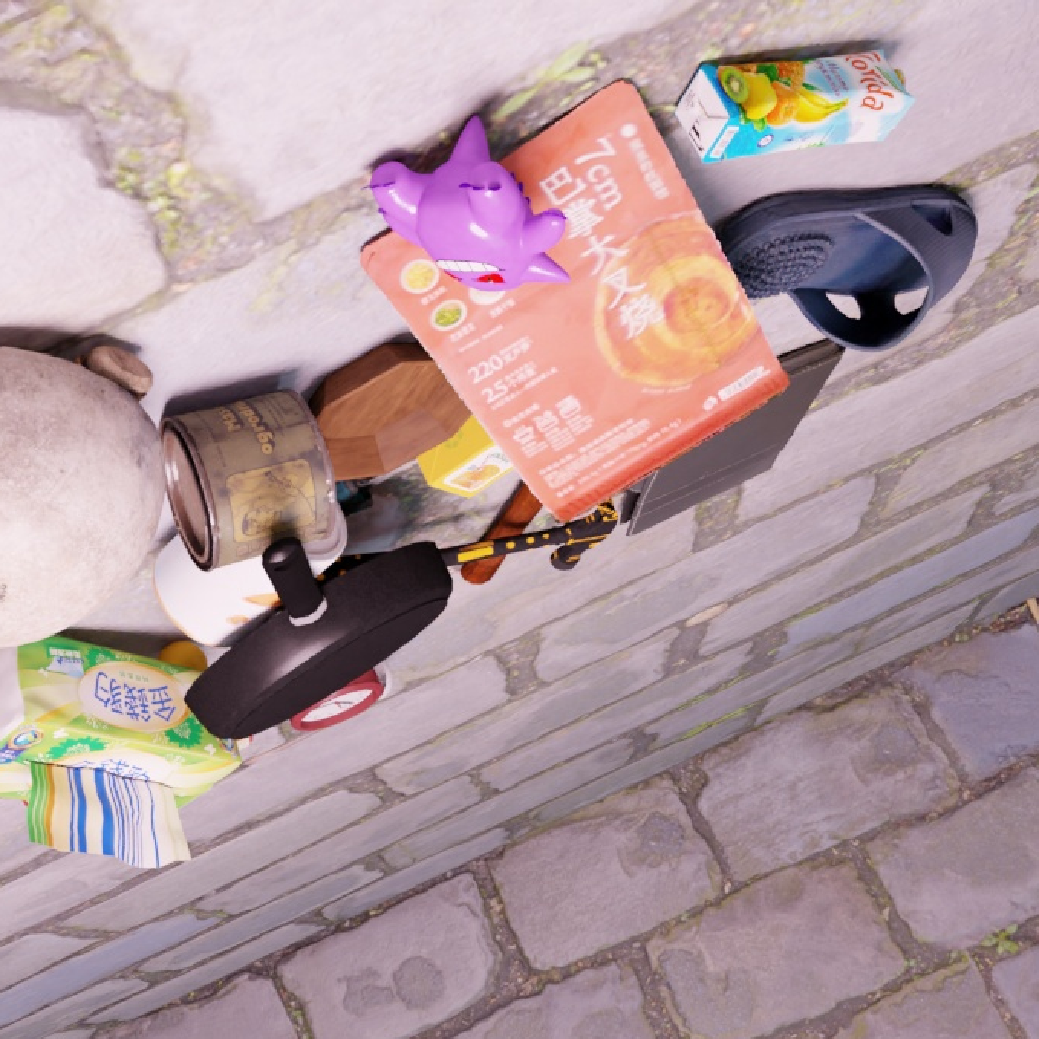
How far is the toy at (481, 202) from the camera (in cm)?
67.3
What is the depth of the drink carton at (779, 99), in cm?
72.8
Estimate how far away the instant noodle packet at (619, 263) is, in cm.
77.3
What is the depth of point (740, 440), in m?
1.16
